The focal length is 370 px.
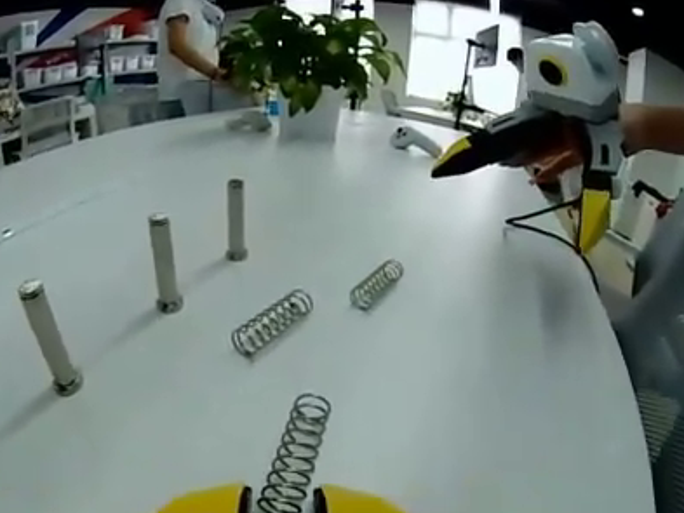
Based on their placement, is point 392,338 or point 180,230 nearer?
point 392,338

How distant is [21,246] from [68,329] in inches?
7.21

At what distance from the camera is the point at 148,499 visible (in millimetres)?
97

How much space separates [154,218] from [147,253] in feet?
0.336

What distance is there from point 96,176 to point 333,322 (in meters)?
0.493

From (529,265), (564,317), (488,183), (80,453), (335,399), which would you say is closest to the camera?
(80,453)

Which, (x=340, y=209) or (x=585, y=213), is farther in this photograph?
(x=340, y=209)

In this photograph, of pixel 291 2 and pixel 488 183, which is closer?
pixel 488 183

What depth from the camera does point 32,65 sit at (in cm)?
333.4

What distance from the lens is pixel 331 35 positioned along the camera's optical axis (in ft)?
2.223

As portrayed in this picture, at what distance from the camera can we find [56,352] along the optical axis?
0.123 metres

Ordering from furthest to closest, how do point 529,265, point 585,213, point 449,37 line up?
point 449,37
point 529,265
point 585,213

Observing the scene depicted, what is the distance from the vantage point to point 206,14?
134.1 cm

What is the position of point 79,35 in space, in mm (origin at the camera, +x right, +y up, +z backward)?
(-2558, 2519, -2619)

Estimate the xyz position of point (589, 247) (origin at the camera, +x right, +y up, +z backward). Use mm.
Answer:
(158, 13, -197)

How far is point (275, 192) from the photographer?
0.424 metres

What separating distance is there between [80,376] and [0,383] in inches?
2.12

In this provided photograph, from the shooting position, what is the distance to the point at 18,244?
263 mm

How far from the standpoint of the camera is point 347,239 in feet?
1.055

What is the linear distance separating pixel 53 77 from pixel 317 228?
5922mm

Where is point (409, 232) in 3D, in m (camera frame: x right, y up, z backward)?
(0.066, 0.025, -0.356)

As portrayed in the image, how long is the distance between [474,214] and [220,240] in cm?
31.4

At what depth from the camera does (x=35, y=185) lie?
0.449 meters
